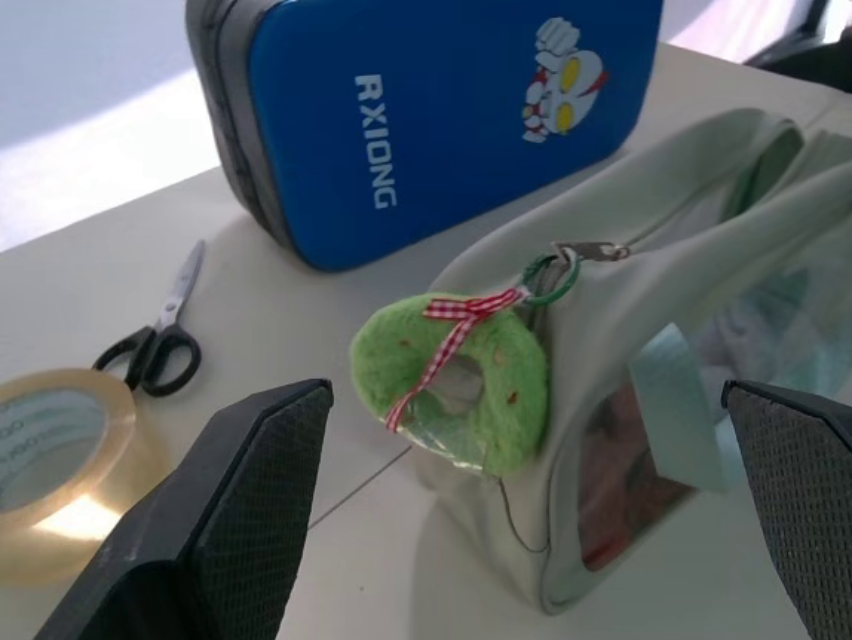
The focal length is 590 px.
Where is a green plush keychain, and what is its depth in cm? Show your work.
Location: (450, 367)
Opposite edges: (359, 331), (546, 370)
Span in pixels = sqrt((546 - 359)^2 + (370 - 331)^2) = 191 px
Real span: about 6.6 cm
Distance from the camera = focal length * real span / span in pixels = 590 * 6.6 / 191 = 20.4 cm
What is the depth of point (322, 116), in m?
0.355
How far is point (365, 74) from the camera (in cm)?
35.5
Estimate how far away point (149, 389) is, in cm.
35.9
